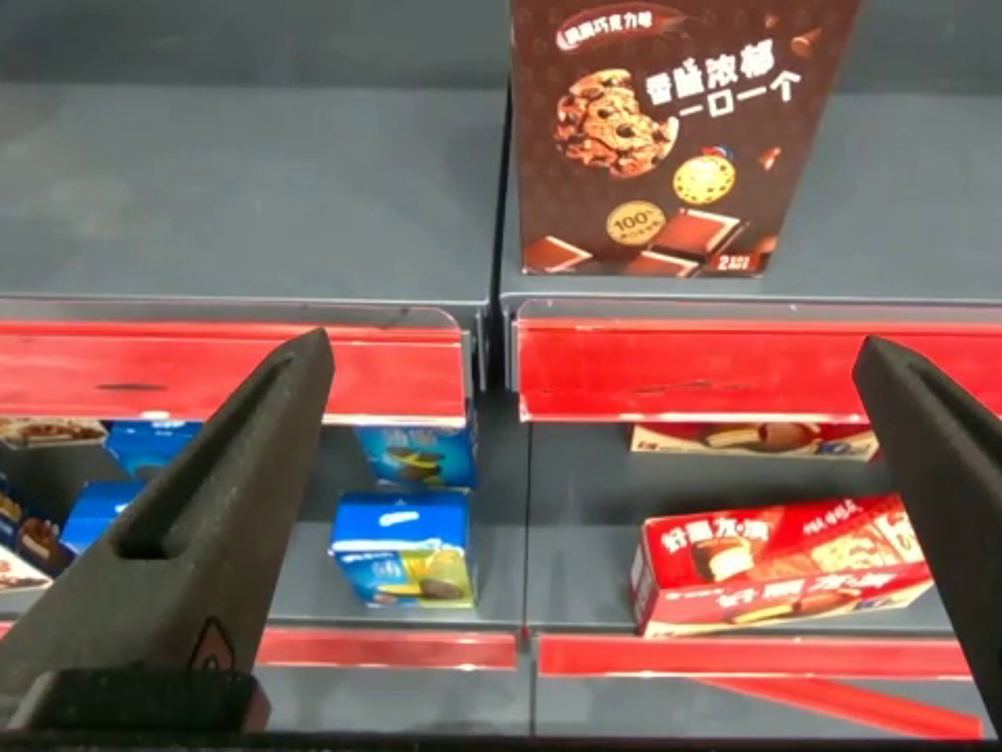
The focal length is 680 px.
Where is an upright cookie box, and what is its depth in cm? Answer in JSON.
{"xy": [685, 136], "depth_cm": 20.6}
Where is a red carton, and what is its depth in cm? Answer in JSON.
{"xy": [783, 565], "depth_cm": 49.3}
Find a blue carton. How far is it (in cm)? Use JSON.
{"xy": [403, 548], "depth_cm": 48.6}
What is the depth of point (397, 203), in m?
0.29
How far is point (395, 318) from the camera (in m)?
0.26
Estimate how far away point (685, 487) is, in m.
0.64
